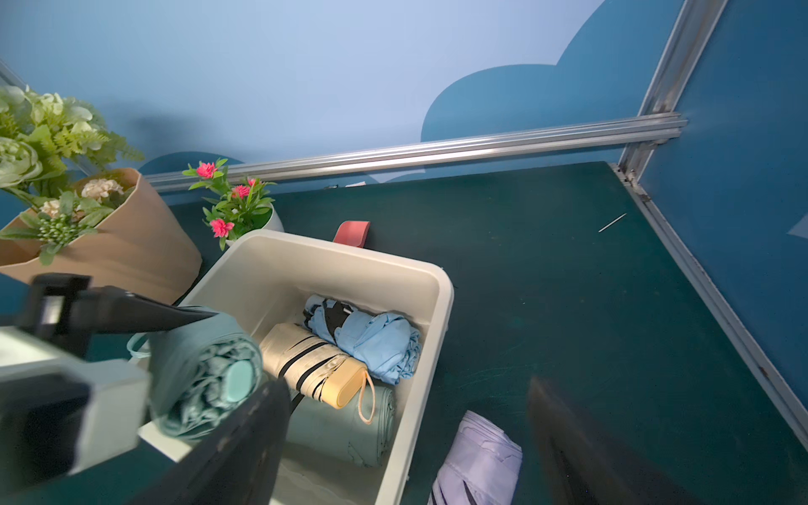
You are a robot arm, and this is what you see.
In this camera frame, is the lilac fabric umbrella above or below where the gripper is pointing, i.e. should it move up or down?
down
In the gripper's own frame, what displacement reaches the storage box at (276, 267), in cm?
18.9 to the left, then 12.4 down, then 28.3 forward
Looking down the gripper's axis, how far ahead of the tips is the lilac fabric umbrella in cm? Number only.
8.7
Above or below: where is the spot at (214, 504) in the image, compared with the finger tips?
Below.
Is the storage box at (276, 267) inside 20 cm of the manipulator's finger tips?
No.
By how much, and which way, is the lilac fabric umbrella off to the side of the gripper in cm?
6.6 to the right
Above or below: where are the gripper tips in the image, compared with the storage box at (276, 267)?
Below.
